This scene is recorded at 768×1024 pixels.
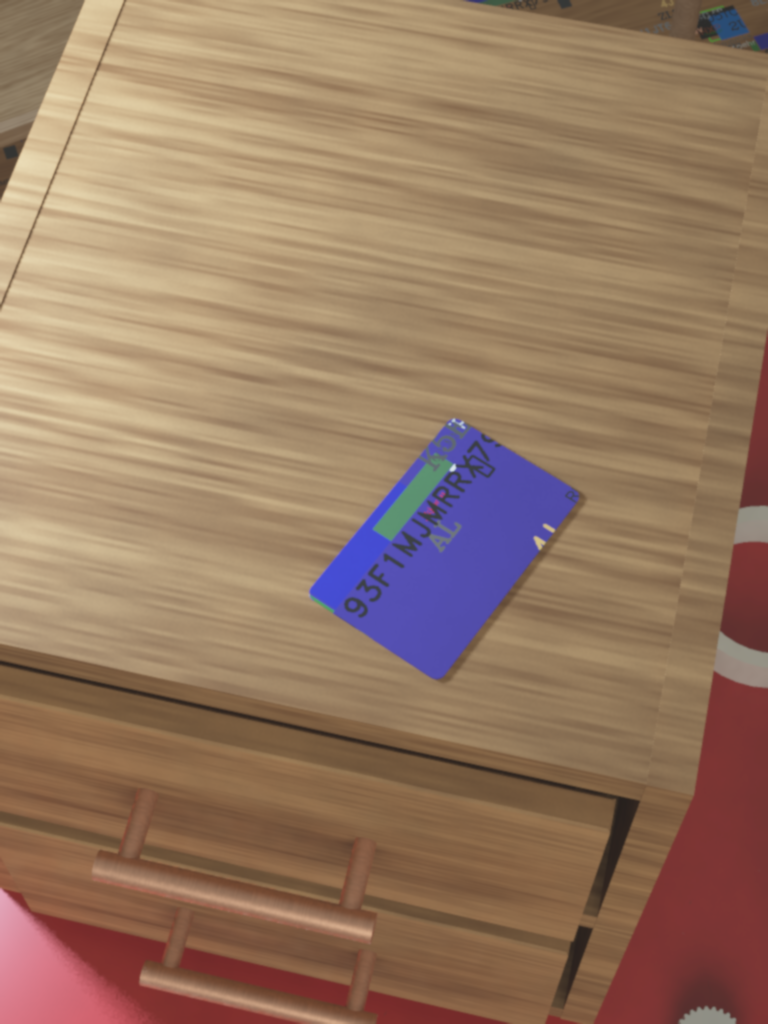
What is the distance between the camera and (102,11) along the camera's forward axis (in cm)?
73.0

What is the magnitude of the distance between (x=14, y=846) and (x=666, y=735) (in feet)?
1.019

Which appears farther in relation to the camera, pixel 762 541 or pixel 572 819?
pixel 762 541

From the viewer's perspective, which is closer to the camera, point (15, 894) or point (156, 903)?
point (156, 903)

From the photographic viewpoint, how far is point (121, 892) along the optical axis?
785 mm

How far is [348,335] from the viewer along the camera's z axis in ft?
2.152

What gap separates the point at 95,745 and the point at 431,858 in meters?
0.126

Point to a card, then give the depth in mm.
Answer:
(444, 548), 614 mm

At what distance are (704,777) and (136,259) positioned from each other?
407 millimetres

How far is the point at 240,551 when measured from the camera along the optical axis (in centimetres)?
61.4

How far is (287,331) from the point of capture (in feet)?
2.155

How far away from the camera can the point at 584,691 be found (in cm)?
59.0

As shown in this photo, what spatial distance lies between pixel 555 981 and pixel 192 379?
296mm

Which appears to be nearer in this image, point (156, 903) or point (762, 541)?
point (156, 903)

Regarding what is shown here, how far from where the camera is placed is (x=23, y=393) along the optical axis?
64.4cm

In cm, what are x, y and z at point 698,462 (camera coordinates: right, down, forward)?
(10.9, -1.7, 63.1)

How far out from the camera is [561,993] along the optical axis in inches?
32.88

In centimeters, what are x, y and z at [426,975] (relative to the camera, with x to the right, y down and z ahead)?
(1.8, 20.0, 78.8)
